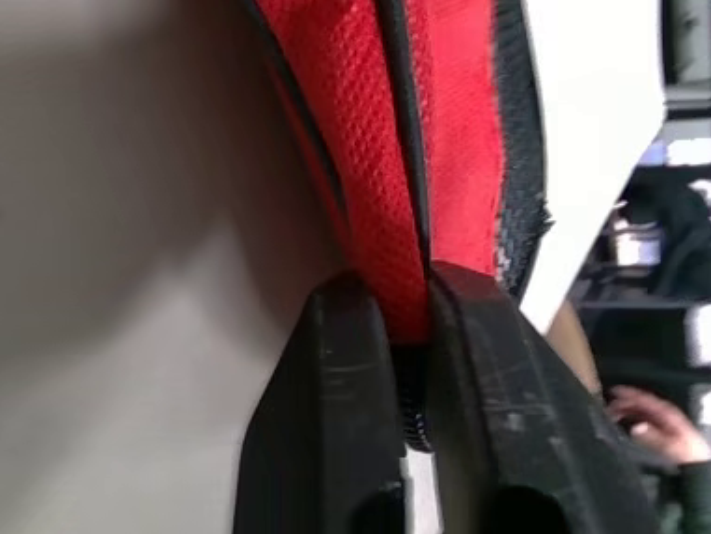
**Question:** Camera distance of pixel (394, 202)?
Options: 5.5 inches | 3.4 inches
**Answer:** 3.4 inches

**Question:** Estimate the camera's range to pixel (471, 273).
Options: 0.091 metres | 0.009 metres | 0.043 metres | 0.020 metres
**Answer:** 0.091 metres

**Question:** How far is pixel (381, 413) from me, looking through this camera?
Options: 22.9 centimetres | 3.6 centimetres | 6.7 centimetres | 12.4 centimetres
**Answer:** 6.7 centimetres

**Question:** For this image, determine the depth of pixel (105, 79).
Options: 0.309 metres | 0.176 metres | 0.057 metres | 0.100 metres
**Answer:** 0.100 metres

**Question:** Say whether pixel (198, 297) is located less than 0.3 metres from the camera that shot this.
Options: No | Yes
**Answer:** Yes

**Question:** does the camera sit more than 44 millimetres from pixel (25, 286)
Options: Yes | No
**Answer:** Yes

